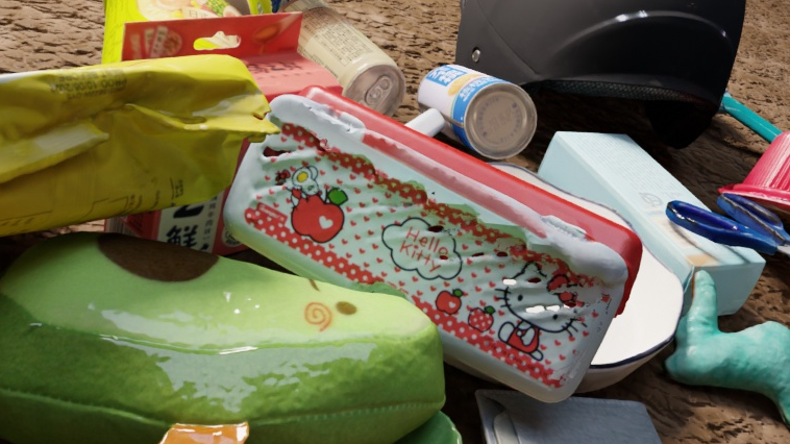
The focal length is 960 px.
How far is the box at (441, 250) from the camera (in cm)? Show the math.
Edge pixels: (242, 158), (608, 327)
Actual span ~ 20.2 cm
Apparent span = sqrt((608 - 242)**2 + (327 - 158)**2) = 403 px
Distance from the camera = focal length * actual span / apparent span = 960 * 20.2 / 403 = 48.1 cm
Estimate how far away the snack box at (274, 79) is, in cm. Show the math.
Edge pixels: (224, 17), (224, 255)
Actual span ~ 12.9 cm
Apparent span = 255 - 17 = 238 px
Distance from the camera = focal length * actual span / apparent span = 960 * 12.9 / 238 = 52.0 cm
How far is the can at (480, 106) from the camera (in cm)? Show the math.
Edge pixels: (418, 87), (533, 134)
Actual span ~ 9.2 cm
Apparent span = sqrt((533 - 418)**2 + (134 - 87)**2) = 124 px
Distance from the camera = focal length * actual span / apparent span = 960 * 9.2 / 124 = 71.2 cm
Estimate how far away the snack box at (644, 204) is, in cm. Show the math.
Edge pixels: (553, 135), (754, 287)
Actual span ~ 18.3 cm
Apparent span = sqrt((754 - 553)**2 + (287 - 135)**2) = 252 px
Distance from the camera = focal length * actual span / apparent span = 960 * 18.3 / 252 = 69.7 cm
